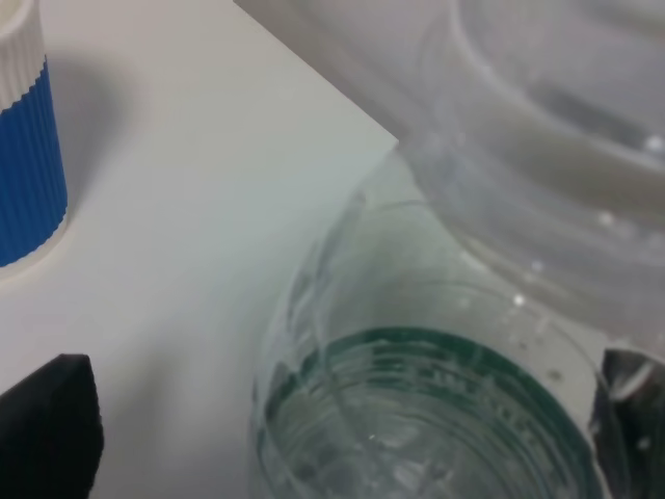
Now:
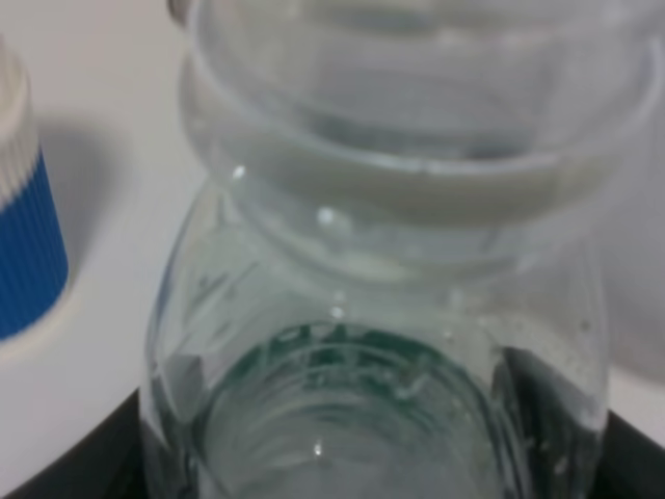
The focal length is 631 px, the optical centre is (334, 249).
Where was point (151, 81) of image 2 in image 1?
[163, 27]
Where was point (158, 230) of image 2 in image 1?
[163, 176]
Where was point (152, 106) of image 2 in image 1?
[163, 52]
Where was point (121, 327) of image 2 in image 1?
[118, 272]
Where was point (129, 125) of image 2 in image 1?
[138, 69]
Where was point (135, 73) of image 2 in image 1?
[147, 18]
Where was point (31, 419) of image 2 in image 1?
[16, 359]
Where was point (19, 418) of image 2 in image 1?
[3, 357]
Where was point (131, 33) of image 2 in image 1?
out of view
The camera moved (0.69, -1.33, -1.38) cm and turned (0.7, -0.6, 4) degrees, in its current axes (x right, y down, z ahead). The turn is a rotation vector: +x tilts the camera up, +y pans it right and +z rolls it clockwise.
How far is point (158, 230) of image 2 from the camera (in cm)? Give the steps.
Same point in image 1: (163, 176)
Lens distortion: small
With the camera's turn undone = (163, 176) rotated by (-0.7, 0.6, -4) degrees = (166, 196)
Shift in y = 196 − 230 = -34 px
Pixels from centre = 196 − 249 = -53 px
Depth = (focal length × move down − pixels from centre × move ahead) ÷ shift = (631 × (-1.33) − (-53) × (-1.38)) ÷ (-34) = (-839.23 − 73.14) ÷ (-34) = -912.37 ÷ (-34) = 26.8 cm
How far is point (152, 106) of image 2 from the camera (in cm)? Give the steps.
Same point in image 1: (163, 52)
Lens distortion: small
With the camera's turn undone = (163, 52) rotated by (-0.7, 0.6, -4) degrees = (158, 73)
Shift in y = 73 − 106 = -33 px
Pixels from centre = 73 − 249 = -176 px
Depth = (focal length × move down − pixels from centre × move ahead) ÷ shift = (631 × (-1.33) − (-176) × (-1.38)) ÷ (-33) = (-839.23 − 242.88) ÷ (-33) = -1082.11 ÷ (-33) = 32.8 cm
